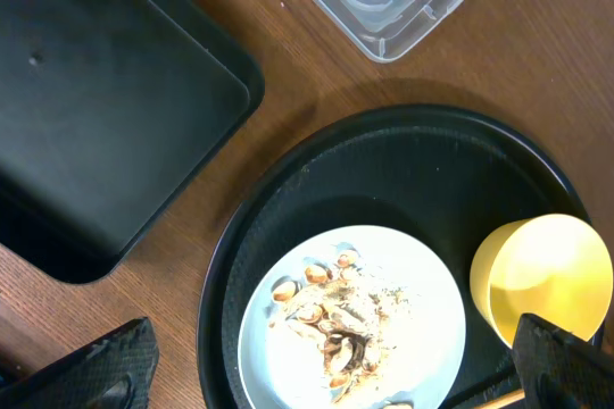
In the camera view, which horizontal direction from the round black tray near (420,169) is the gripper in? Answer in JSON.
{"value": "left"}
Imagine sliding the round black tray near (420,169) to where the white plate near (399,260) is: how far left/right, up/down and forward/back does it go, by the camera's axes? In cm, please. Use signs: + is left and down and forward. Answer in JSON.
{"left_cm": 1.8, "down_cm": 7.7, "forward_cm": -0.6}
